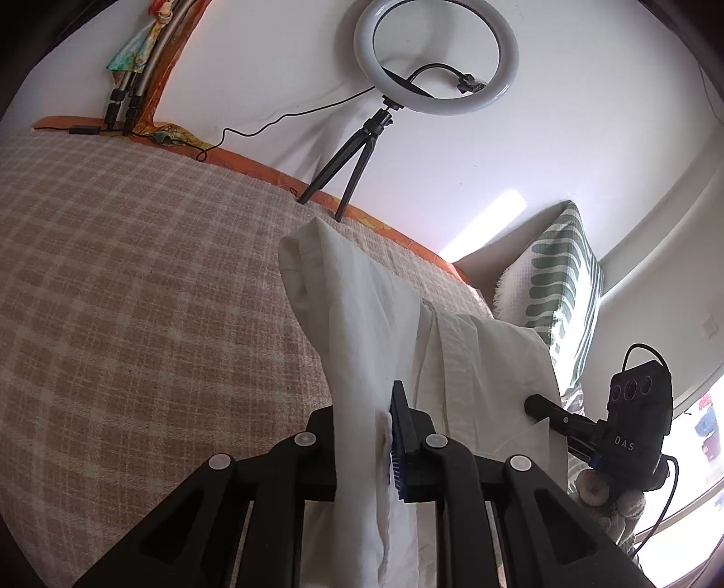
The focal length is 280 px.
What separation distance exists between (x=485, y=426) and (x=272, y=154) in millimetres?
520

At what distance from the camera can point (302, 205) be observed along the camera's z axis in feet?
1.36

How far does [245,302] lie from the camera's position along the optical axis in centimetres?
24.9

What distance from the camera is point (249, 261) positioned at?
0.28 m

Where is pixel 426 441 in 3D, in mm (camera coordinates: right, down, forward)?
(18, 38, 76)

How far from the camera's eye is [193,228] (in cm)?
25.6

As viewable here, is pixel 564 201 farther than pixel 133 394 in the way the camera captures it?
Yes

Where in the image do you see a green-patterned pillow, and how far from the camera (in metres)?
[561, 289], 0.606 metres

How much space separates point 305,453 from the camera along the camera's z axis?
68mm

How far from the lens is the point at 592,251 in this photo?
2.516ft

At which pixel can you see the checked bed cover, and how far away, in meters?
[135, 294], 0.176 meters

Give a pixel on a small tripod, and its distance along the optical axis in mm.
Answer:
(371, 128), 369 mm

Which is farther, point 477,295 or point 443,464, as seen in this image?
point 477,295

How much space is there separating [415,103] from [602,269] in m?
1.11

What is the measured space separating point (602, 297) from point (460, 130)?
3.272 ft

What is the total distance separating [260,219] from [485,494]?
14.47 inches

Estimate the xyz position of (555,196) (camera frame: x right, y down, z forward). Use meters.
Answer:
(0.531, -0.326, 0.595)

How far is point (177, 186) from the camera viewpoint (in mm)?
272

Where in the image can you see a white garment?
(385, 316)

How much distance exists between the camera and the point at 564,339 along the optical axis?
2.339 feet

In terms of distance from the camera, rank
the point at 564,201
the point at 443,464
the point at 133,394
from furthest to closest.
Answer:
the point at 564,201 > the point at 133,394 > the point at 443,464
